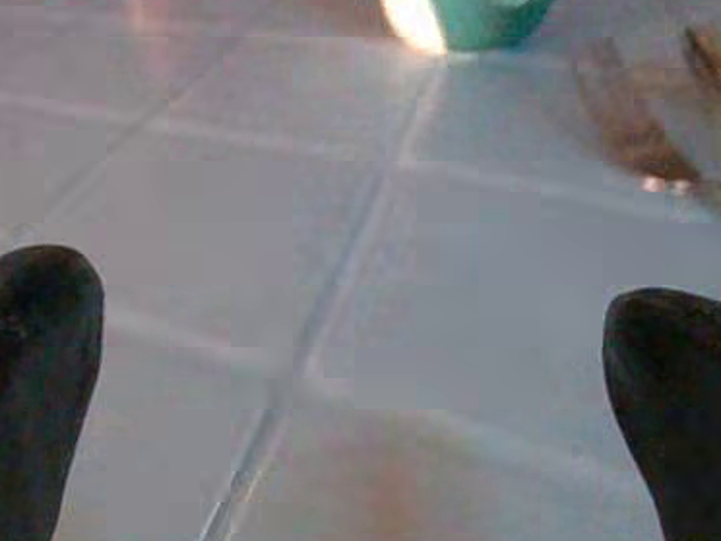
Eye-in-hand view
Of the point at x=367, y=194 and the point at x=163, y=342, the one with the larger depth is the point at x=367, y=194.
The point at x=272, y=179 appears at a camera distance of twenty-six centimetres.
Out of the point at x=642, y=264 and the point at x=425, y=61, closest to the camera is the point at x=642, y=264.
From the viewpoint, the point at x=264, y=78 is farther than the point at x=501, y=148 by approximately six centimetres.
